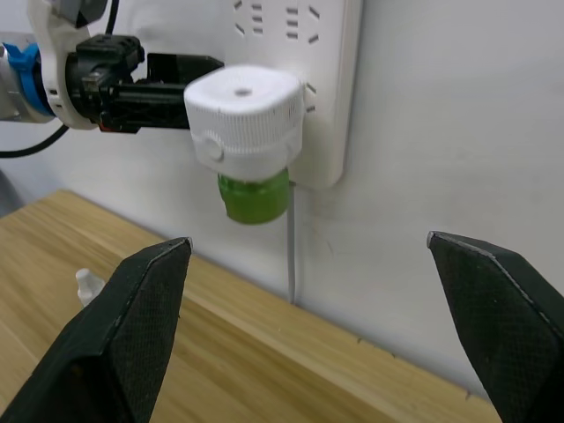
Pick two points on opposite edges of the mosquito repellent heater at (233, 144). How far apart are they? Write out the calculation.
True span ≈ 6.0 cm
Endpoints: (194, 144), (301, 144)
Apparent span = 301 − 194 = 107 px
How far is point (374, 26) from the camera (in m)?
0.196
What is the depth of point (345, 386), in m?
0.294
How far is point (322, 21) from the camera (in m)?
0.178
